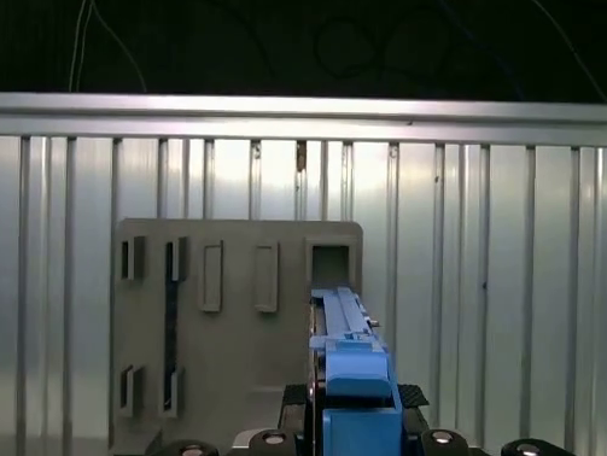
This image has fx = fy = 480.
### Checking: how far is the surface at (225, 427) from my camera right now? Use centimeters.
I'd estimate 41.1 centimeters.

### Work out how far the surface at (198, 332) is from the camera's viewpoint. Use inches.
The surface at (198, 332) sits about 16.1 inches away.

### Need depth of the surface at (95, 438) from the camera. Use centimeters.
42.1 centimeters from the camera.

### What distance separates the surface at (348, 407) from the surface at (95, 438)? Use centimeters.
Roughly 37.3 centimeters.

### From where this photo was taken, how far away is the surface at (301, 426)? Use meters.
Close to 0.127 meters.

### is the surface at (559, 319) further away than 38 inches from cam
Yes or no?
No.

